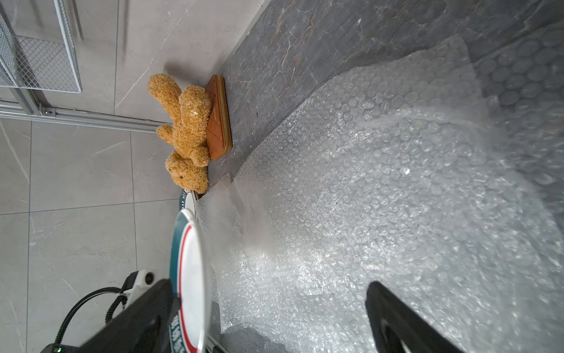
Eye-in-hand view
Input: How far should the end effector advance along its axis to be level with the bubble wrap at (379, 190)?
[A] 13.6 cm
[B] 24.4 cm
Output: A
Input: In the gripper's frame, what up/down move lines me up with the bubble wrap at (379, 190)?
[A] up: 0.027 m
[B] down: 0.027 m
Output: B
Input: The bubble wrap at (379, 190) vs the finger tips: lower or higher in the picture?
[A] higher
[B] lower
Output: A
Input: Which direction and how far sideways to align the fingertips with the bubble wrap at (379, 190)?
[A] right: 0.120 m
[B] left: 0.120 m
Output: A
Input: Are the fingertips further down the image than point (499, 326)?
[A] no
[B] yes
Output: A
